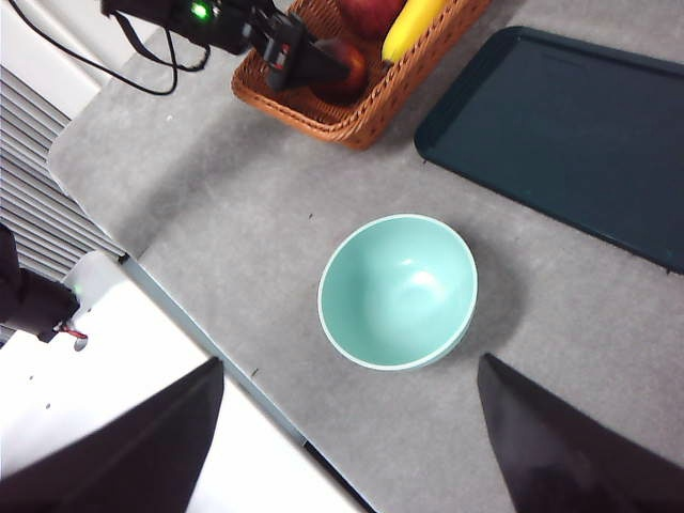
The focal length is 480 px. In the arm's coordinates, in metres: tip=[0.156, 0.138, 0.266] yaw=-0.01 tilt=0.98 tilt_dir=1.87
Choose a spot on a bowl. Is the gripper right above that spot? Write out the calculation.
Bowl: pixel (398, 292)
Going straight down, the gripper lands at: (503, 479)
Error right in the picture ≈ -0.061 m
Error up in the picture ≈ 0.142 m
Picture right, in the arm's axes = (cos(yaw), sin(yaw)) = (cos(-0.01), sin(-0.01)) = (1.000, -0.010)
Picture up, in the arm's axes = (-sin(yaw), cos(yaw)) = (0.010, 1.000)
Move = error right * picture right + error up * picture up = -0.061 * (1.000, -0.010) + 0.142 * (0.010, 1.000) = (-0.060, 0.143) m
New position = tip + move = (0.156, 0.138) + (-0.060, 0.143) = (0.096, 0.281) m
Distance to move = sqrt((-0.060)^2 + 0.143^2) = 0.155 m
Lined up (within 0.02 m)? 0.155 >= 0.02, so no
